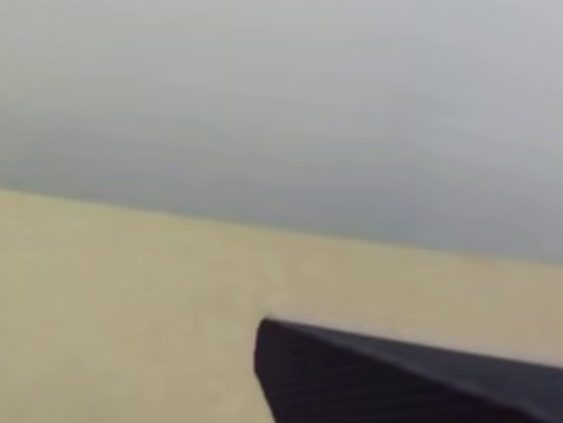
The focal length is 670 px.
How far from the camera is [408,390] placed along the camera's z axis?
0.077 metres

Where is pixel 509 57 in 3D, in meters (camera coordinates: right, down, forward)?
(0.264, -0.161, 0.713)

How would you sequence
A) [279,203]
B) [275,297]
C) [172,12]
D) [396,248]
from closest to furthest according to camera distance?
[275,297] → [396,248] → [172,12] → [279,203]

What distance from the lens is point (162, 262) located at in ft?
1.364

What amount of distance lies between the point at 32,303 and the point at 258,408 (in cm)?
13.2

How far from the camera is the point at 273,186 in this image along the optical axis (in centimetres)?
71.4

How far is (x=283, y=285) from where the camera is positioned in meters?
0.428

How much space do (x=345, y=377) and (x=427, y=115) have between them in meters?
0.659

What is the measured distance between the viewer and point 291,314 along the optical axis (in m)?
0.396

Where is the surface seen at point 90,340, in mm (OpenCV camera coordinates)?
(-92, 64, 319)

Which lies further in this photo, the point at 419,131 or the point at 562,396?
the point at 419,131

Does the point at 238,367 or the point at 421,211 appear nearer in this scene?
the point at 238,367

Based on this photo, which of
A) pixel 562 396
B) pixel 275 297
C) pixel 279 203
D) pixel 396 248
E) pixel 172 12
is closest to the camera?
pixel 562 396

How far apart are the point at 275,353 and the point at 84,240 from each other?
33.1 cm

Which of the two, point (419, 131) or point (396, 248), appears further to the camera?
point (419, 131)

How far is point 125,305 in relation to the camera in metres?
0.359

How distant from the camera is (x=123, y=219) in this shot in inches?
18.02

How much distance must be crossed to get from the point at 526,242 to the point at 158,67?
0.496 metres

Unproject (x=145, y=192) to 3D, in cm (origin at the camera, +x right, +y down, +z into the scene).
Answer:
(-14.2, -2.0, 69.0)

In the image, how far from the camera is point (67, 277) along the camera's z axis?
368mm

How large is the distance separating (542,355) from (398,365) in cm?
39.1

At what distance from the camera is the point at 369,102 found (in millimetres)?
700

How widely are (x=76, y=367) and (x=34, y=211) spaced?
0.172 m
